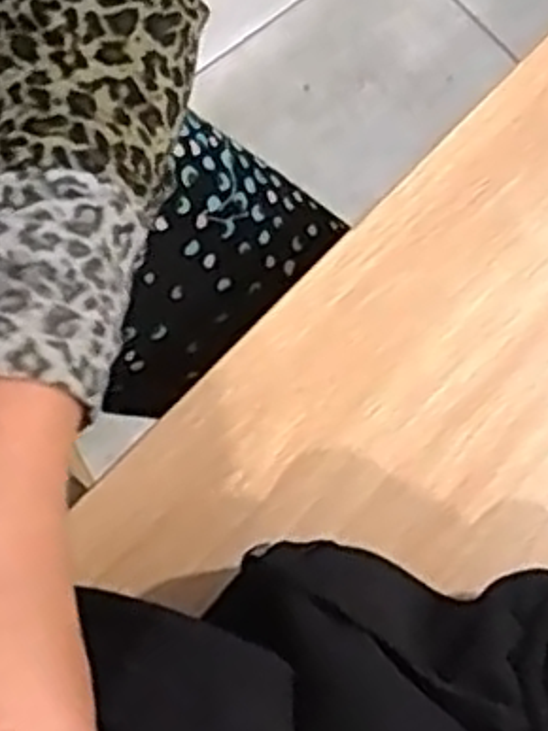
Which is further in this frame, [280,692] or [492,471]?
[492,471]

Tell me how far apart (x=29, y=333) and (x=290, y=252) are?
0.940ft

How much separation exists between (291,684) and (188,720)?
3.3 centimetres

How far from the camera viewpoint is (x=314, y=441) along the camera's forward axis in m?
0.433

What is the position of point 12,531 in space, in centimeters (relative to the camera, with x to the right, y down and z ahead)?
(-6.7, 4.2, 27.9)

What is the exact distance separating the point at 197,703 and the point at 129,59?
7.87 inches

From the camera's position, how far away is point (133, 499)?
1.396ft

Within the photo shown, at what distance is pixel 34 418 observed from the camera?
0.963 feet

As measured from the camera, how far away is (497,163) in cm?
46.3

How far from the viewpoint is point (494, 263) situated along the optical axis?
0.460 meters

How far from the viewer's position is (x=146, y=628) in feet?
1.150

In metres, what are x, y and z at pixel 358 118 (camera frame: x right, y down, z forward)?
(0.098, -0.287, 1.238)

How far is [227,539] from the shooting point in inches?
16.66

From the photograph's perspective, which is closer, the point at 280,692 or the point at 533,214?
the point at 280,692

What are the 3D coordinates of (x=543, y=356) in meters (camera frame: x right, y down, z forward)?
(0.109, -0.005, 0.454)

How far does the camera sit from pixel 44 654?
27.5cm

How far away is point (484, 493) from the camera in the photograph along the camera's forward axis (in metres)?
0.438

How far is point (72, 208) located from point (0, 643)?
122 mm

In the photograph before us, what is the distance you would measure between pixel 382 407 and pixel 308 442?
0.107 feet

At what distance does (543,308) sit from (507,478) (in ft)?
0.235
